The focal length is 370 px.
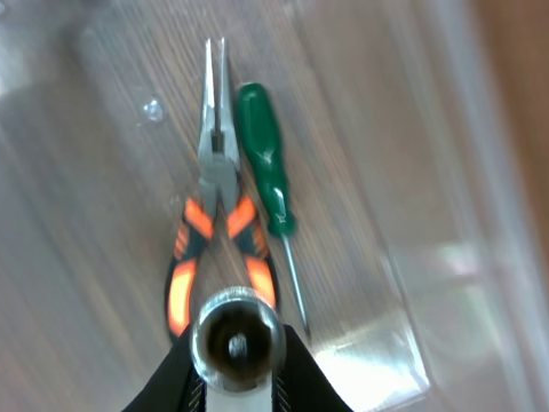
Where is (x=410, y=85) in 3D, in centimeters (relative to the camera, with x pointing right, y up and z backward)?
(6.4, 5.8, -18.3)

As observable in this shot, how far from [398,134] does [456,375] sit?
0.143 meters

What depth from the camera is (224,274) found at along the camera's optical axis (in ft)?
0.641

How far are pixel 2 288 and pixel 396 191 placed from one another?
0.706 ft

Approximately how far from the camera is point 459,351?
218mm

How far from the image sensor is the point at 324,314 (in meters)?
0.206

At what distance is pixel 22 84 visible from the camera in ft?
0.545

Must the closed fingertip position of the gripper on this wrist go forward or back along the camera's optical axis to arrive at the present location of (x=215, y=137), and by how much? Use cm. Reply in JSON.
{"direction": "forward", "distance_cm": 8.1}

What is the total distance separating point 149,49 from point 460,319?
0.215 m

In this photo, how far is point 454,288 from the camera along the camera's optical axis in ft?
0.685

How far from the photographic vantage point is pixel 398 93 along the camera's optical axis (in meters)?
0.184

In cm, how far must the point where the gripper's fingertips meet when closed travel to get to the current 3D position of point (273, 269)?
9.7

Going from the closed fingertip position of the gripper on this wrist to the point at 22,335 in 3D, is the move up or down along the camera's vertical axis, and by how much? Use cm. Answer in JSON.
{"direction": "down", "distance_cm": 3.8}

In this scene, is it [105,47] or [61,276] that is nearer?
[105,47]

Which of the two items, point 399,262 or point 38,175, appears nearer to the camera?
point 38,175

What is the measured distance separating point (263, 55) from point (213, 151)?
5.1cm

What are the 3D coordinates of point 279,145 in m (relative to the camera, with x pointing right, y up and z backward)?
(0.002, 0.027, -0.169)

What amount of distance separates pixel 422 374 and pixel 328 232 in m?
0.102

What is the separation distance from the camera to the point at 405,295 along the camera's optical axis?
0.207 m

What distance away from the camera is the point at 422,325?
0.212 meters

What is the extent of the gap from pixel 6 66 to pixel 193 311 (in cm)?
15.3

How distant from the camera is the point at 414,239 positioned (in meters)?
0.201

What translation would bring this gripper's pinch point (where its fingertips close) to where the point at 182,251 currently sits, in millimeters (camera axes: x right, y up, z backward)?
(-36, 13, -83)

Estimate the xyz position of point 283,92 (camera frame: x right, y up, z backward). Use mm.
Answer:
(4, 54, -178)

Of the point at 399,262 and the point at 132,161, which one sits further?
the point at 399,262
